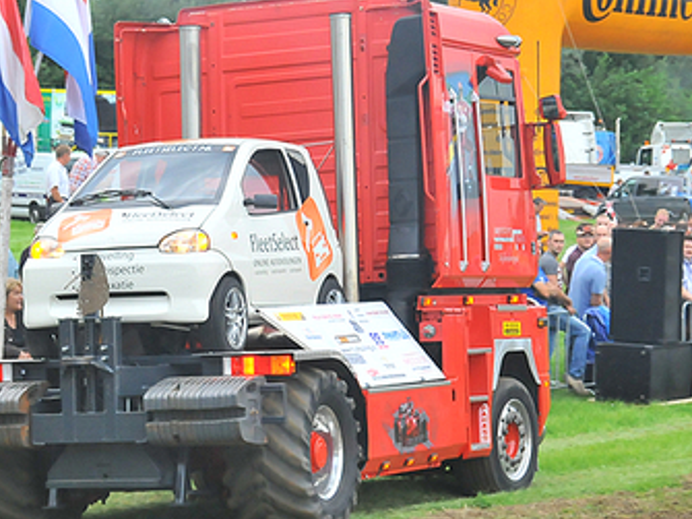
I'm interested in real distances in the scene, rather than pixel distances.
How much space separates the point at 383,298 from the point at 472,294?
2.72 feet

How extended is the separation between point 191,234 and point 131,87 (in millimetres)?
2746

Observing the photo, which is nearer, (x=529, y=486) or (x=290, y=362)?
(x=290, y=362)

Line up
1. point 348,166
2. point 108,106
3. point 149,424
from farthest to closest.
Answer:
point 108,106 → point 348,166 → point 149,424

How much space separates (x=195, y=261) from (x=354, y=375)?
4.93 feet

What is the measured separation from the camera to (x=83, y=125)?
1174 cm

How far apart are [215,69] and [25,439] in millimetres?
3347

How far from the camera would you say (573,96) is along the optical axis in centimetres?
6543

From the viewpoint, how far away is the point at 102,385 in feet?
30.2

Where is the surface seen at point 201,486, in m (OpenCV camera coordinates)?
(-0.96, 1.51, 10.15)

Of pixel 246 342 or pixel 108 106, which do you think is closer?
pixel 246 342

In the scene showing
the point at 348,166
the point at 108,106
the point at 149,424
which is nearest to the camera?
the point at 149,424

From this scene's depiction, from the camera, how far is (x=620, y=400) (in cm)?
1699

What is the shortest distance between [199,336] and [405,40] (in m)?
2.86

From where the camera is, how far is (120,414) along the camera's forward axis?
9.16 metres

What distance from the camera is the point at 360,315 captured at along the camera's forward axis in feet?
33.8

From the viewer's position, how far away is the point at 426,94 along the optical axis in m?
10.7

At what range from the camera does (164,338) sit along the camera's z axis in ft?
30.9

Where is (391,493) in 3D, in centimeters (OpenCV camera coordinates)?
(36, 184, 1208)

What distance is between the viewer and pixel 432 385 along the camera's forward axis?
10.8m

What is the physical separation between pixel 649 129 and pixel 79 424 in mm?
57179

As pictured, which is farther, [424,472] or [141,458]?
[424,472]

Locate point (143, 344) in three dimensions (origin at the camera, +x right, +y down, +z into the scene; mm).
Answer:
(-1248, 521, 9394)
